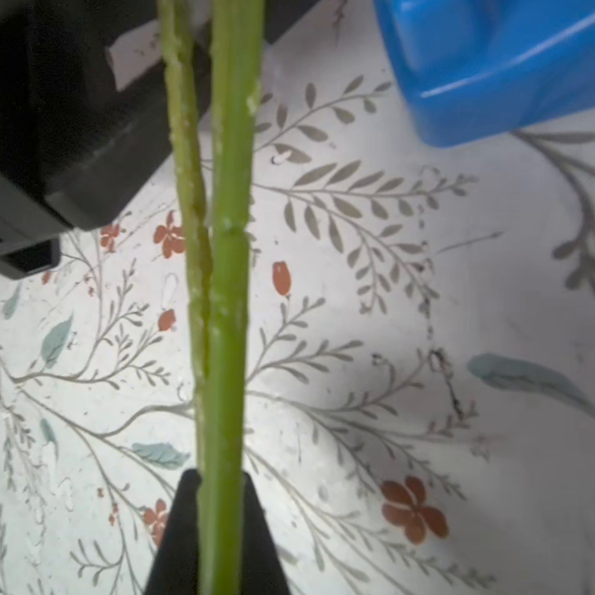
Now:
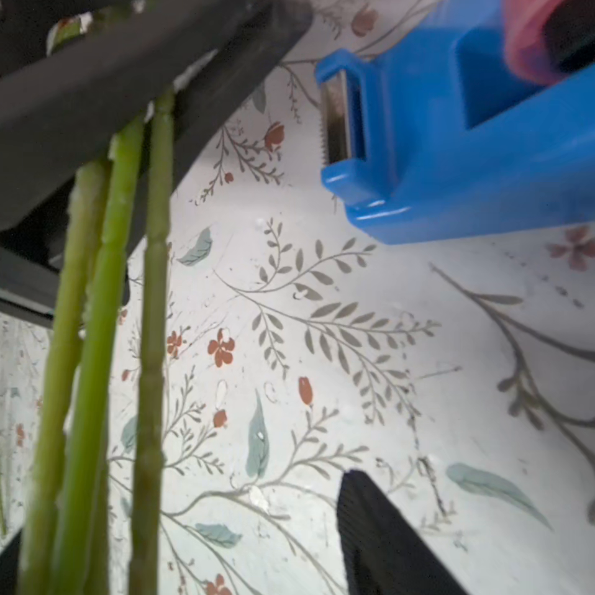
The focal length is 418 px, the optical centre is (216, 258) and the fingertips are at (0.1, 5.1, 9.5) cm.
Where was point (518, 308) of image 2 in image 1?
[593, 148]
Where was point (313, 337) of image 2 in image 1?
[296, 211]
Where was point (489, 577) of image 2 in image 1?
[516, 490]
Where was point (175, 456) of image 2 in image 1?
[108, 367]
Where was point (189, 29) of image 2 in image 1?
out of view
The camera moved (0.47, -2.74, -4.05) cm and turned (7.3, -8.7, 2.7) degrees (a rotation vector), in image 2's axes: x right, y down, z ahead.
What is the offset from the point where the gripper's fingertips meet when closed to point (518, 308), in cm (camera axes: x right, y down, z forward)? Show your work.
In image 1: (593, 148)
Lens distortion: small
Corrected for the turn = (593, 148) rotated by (-7.3, 8.7, -2.7) degrees = (707, 169)
Shift in x = 707 - 518 = 189 px
Pixels from centre = 707 - 216 = 491 px
Depth = (focal length * move right - pixels from centre * move ahead) / shift = (418 * 0.47 - 491 * (-4.05)) / 189 = (196.46 - (-1988.55)) / 189 = 2185.01 / 189 = 11.6 cm
Right of the camera = (x - centre x) * depth / focal length = (518 - 216) * 11.6 / 418 = 8.4 cm
Down from the camera = (y - centre y) * depth / focal length = (308 - 258) * 11.6 / 418 = 1.4 cm
Offset = (right, down, depth) - fingertips = (8.4, 1.4, 11.6) - (0.1, 5.1, 9.5) = (8.3, -3.7, 2.1) cm
If I closed now, would that point be between the fingertips? no
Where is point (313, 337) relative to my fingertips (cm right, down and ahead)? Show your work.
In image 1: (296, 211)
Lens distortion: small, but non-square pixels can throw off triangulation
Depth ~ 16.0 cm
Right of the camera ~ 3.7 cm
Down from the camera ~ 2.8 cm
Offset = (right, down, depth) - fingertips = (3.7, 2.8, 16.0) - (0.1, 5.1, 9.5) = (3.6, -2.3, 6.5) cm
If I closed now, would that point be between the fingertips? no
